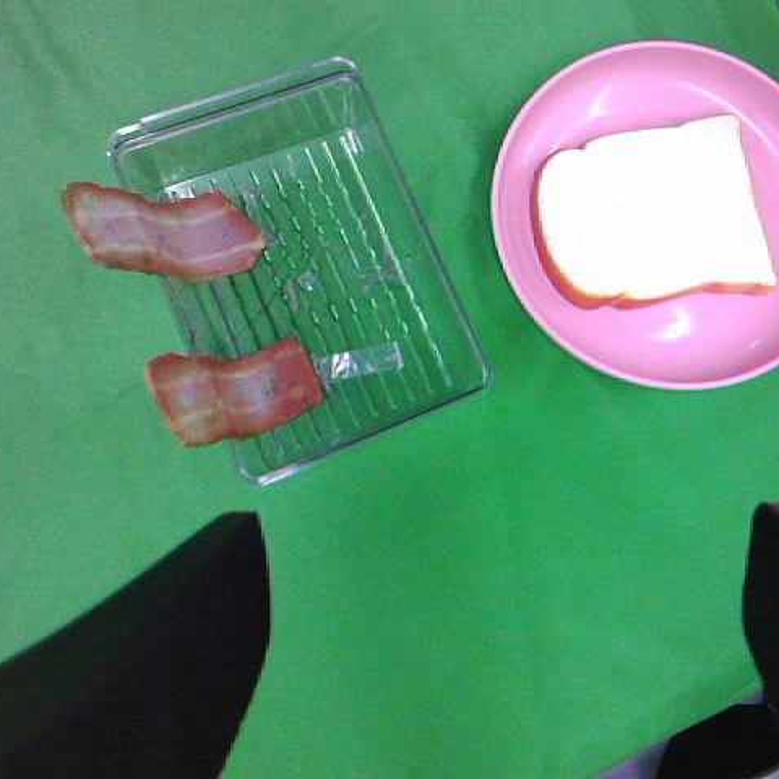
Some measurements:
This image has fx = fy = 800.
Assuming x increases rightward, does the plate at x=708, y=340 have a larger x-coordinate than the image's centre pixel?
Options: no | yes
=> yes
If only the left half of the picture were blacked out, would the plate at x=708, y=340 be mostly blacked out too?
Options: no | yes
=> no
